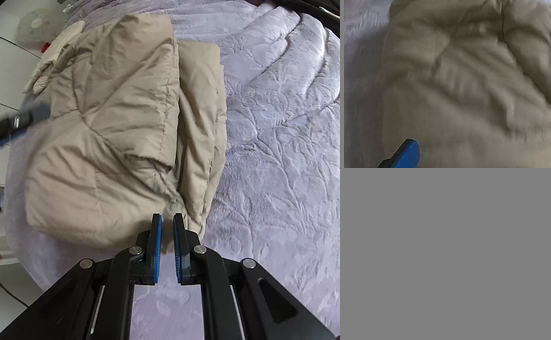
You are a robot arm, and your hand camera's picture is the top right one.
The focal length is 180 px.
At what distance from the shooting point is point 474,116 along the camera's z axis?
150 millimetres

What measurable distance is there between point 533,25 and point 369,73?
0.276m

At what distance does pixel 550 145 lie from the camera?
0.134 metres

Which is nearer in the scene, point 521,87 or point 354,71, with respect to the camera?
point 521,87

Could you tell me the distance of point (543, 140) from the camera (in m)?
0.136

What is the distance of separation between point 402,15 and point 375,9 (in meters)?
0.195

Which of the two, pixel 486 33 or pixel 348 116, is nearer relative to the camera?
pixel 486 33

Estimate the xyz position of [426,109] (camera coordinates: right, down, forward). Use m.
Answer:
(-0.019, 0.022, 0.158)

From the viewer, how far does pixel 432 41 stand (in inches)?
7.31

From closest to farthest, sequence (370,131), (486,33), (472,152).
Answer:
1. (472,152)
2. (486,33)
3. (370,131)

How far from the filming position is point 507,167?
12.9 centimetres

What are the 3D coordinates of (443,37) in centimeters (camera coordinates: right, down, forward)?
(-0.5, -4.9, 18.7)

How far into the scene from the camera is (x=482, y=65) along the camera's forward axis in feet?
0.533

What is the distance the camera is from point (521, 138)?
0.139 meters

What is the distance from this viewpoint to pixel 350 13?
373 millimetres

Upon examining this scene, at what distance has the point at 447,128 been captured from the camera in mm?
148

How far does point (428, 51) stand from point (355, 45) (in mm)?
236

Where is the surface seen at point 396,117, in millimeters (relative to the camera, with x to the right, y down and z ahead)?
(-51, 31, 168)

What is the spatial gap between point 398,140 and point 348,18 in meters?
0.356

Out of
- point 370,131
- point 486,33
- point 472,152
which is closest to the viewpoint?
point 472,152

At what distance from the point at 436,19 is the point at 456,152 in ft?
0.460

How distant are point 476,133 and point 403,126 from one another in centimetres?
6.7
